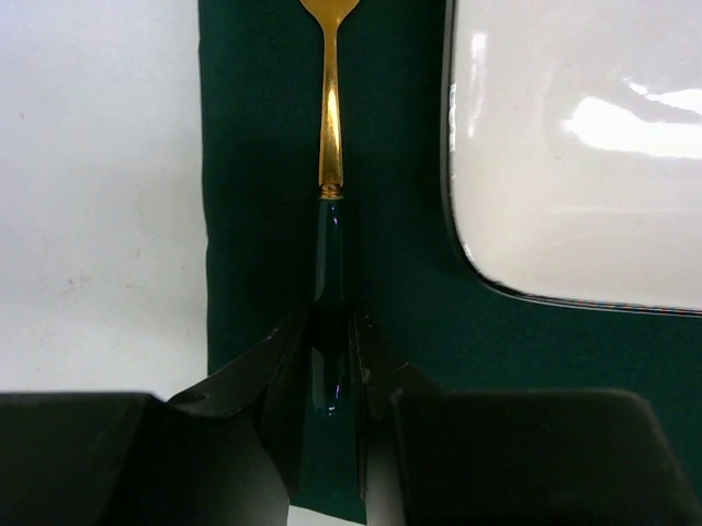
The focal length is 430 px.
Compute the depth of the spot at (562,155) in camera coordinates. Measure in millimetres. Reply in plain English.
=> The spot at (562,155) sits 112 mm from the camera.
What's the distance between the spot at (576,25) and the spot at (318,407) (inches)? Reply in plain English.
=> The distance from the spot at (576,25) to the spot at (318,407) is 5.5 in.
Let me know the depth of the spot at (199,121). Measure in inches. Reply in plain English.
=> The spot at (199,121) appears at a camera distance of 6.2 in.
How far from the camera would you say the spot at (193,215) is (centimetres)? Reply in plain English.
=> The distance between the lens and the spot at (193,215) is 16.7 cm.
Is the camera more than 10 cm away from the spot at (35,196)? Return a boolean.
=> True
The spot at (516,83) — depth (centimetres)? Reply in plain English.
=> Looking through the camera, the spot at (516,83) is about 10.7 cm away.
